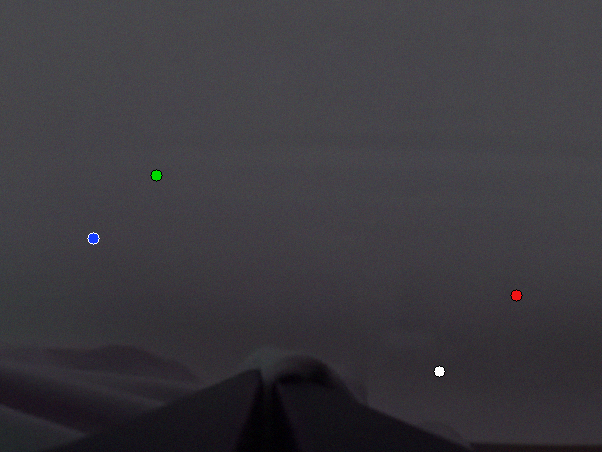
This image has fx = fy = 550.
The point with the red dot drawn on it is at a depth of 372 millimetres.
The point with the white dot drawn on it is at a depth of 426 millimetres.
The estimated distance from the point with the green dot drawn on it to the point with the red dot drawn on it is 266 millimetres.
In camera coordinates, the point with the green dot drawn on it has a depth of 363 millimetres.
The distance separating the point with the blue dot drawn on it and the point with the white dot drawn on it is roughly 294 millimetres.
